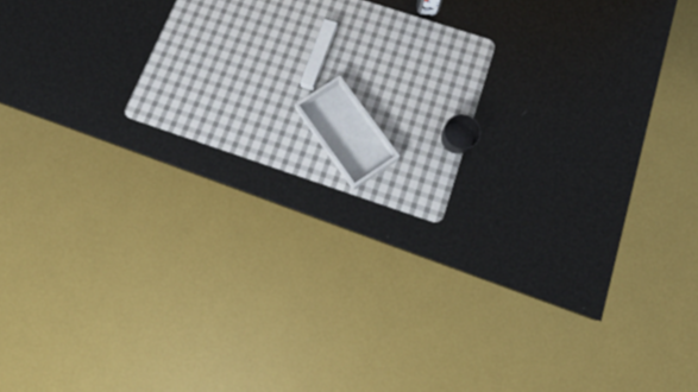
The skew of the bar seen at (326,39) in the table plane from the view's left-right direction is 71 degrees.
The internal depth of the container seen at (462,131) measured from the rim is 3 cm.
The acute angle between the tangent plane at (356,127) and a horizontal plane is 0 degrees.
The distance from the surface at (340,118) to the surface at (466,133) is 22 cm.
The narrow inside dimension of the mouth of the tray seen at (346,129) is 8 cm.
